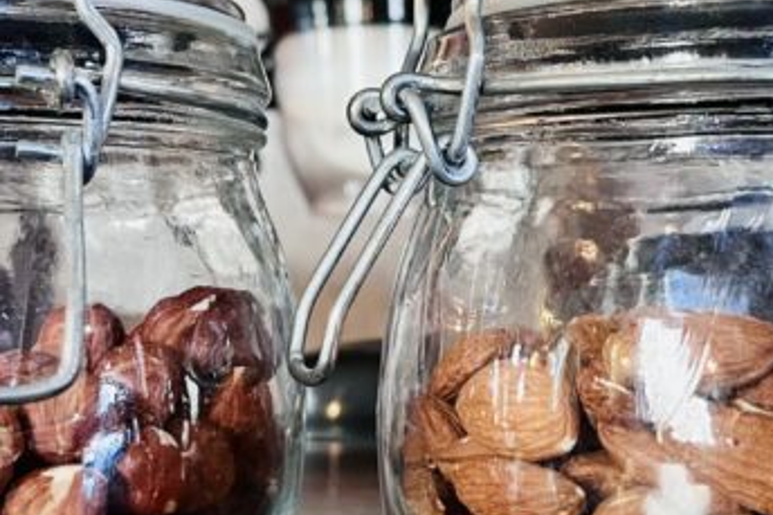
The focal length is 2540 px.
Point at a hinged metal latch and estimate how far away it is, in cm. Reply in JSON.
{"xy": [398, 127], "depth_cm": 34.3}
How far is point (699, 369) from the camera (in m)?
0.305
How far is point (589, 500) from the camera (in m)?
0.306
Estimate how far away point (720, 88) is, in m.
0.313
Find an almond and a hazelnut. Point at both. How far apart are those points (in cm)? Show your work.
Almond: pixel (690, 356), depth ≈ 30.6 cm
Hazelnut: pixel (212, 331), depth ≈ 33.4 cm
Difference in the image plane ≈ 6.0 cm
Depth difference = 33.4 - 30.6 = 2.8 cm
Distance = √(difference in the image plane² + depth difference²) = √(6.0² + 2.8²) = 6.6 cm
